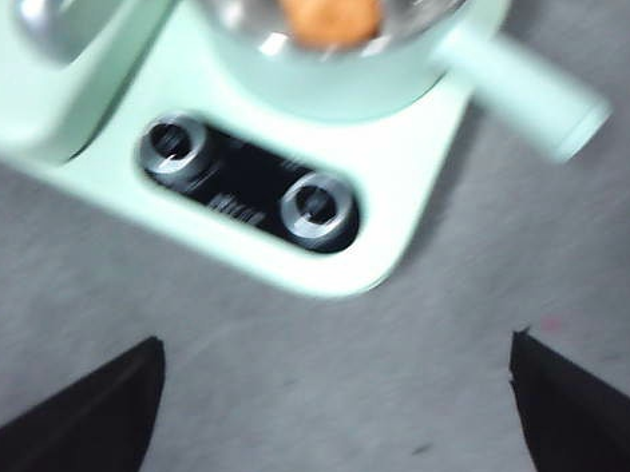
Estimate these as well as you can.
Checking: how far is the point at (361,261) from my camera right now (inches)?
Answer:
12.8 in
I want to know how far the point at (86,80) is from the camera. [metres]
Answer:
0.325 m
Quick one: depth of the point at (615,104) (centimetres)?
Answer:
39.5 cm
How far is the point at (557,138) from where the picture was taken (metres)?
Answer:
0.269 m
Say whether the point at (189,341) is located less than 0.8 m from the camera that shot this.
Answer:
yes
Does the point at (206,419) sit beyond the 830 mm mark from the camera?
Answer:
no
